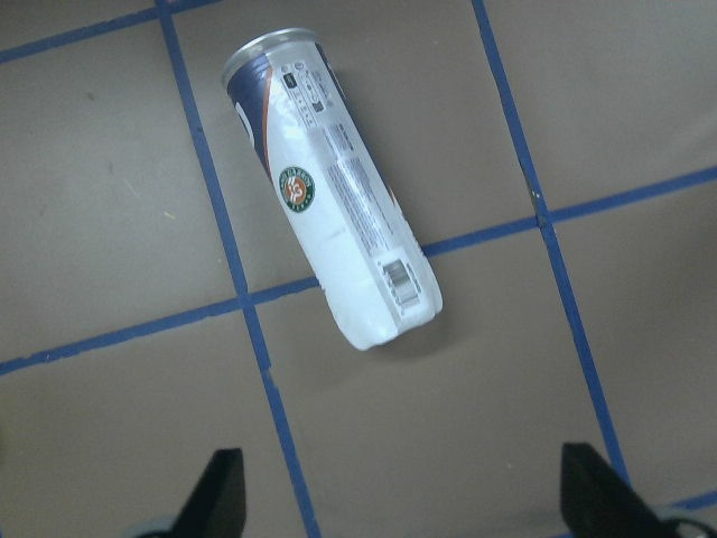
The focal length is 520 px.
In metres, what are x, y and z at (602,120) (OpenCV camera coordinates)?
(0.188, -0.117, 0.403)

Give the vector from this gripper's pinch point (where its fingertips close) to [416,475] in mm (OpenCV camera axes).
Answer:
(31, 98, 235)

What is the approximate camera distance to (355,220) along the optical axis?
330 millimetres

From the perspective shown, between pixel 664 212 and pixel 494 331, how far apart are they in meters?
0.160

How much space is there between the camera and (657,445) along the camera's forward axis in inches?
15.54

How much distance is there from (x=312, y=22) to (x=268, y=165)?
0.139 metres

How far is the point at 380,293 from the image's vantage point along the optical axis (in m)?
0.328

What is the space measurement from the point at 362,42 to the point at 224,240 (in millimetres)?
188

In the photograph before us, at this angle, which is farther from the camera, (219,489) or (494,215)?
(494,215)

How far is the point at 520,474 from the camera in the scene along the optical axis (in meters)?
0.395

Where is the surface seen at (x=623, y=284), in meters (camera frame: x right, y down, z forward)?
(0.202, 0.010, 0.399)

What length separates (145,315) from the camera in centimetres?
40.2

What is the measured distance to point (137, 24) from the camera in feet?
1.342

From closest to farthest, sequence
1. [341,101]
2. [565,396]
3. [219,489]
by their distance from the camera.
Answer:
1. [219,489]
2. [341,101]
3. [565,396]

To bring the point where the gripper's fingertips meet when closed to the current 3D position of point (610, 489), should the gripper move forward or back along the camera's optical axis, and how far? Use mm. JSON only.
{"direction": "back", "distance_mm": 42}

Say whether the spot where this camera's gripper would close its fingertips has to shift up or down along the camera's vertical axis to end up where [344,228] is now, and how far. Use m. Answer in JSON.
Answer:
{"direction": "up", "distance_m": 0.085}

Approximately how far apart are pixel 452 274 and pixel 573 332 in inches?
4.03

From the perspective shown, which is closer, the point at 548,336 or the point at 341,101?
the point at 341,101

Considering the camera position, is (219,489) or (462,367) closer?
(219,489)

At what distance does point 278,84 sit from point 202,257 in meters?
0.147

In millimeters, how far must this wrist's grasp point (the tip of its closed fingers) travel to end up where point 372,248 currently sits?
184

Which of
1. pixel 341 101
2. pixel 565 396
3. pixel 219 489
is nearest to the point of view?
pixel 219 489

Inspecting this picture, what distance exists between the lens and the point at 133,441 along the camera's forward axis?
1.308 feet

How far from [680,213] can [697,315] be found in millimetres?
79

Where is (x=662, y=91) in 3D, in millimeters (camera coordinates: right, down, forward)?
(235, -140, 403)

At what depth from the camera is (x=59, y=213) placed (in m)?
0.405

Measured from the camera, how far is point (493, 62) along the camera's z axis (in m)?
0.405
